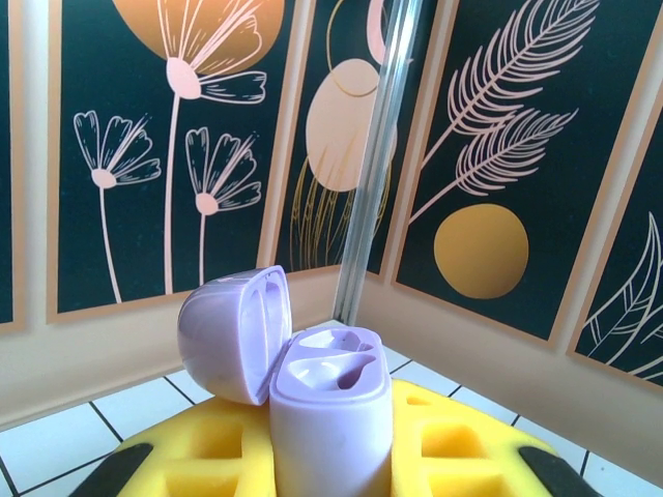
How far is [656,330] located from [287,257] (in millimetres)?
600

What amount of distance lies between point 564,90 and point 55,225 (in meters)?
0.75

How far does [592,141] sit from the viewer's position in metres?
0.63

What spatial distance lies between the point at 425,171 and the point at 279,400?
0.80 meters

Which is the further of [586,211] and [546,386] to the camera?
[546,386]

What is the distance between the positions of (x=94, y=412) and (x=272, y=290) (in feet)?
1.72

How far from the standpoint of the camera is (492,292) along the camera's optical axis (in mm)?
752

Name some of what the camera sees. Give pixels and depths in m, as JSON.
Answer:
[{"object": "lavender charging case", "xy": [332, 415], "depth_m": 0.060}]

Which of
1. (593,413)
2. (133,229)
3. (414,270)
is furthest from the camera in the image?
(414,270)

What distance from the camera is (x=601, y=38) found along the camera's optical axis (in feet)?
2.02

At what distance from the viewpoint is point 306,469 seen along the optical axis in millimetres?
61

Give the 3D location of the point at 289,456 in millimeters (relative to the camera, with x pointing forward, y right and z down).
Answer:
(62, -6, 31)

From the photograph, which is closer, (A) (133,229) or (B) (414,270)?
(A) (133,229)

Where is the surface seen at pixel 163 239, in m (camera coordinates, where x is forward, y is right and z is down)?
(0.565, -0.230, -0.015)

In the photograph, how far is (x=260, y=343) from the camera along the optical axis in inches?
2.96

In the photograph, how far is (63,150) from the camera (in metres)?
0.44

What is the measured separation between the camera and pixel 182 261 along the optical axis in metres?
0.60

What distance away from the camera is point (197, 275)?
625 millimetres
